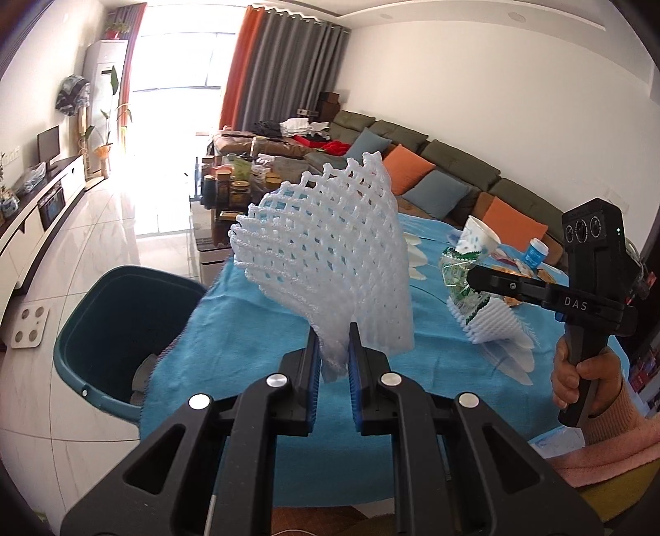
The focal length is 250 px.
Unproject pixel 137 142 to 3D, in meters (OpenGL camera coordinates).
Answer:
(-2.619, 1.698, -2.339)

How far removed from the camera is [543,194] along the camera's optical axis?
1.22 m

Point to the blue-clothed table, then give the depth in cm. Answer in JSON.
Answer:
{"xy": [247, 330], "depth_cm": 18.2}

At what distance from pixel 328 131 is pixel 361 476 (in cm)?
305.7

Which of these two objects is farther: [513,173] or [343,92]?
[343,92]

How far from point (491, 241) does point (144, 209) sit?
211.8 centimetres

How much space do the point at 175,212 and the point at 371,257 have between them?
1.95 meters

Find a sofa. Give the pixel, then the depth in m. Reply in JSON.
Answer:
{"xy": [462, 162], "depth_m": 1.593}

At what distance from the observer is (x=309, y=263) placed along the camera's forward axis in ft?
0.39

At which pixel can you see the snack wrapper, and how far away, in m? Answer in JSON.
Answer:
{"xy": [462, 272], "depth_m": 0.199}

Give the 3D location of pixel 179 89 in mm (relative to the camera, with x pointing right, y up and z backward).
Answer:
(-2399, 2821, -2705)

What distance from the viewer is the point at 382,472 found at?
117mm

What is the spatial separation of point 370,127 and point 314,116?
112.2 centimetres

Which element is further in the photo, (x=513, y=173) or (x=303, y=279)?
(x=513, y=173)

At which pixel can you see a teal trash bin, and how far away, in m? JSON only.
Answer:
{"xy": [119, 330], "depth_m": 0.247}

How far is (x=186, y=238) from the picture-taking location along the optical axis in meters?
1.40

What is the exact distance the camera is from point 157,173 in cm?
209.9

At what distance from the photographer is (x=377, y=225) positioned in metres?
0.13

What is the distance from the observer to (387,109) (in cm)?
229.0

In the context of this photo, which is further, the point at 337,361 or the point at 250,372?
the point at 250,372

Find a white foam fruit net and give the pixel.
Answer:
[330,255]

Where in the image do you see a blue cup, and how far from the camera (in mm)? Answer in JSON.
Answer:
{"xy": [536, 251], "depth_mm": 468}

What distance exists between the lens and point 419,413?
2.34 inches
